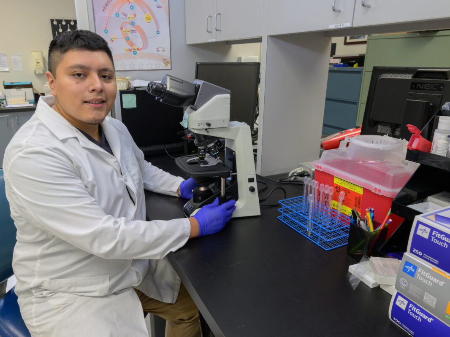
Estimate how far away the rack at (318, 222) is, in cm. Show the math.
Edges: (279, 202), (348, 238)
Physical size ~ 26.1 cm
Apparent size = sqrt((348 - 279)**2 + (238 - 202)**2) = 78 px
Focal length ~ 340 px
Distance from the camera = focal length * physical size / apparent size = 340 * 26.1 / 78 = 113.8 cm
